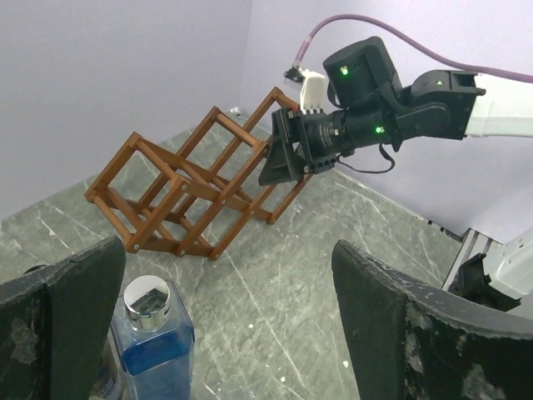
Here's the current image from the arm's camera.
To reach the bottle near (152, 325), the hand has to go left.
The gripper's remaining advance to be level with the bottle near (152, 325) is 1.6 cm.
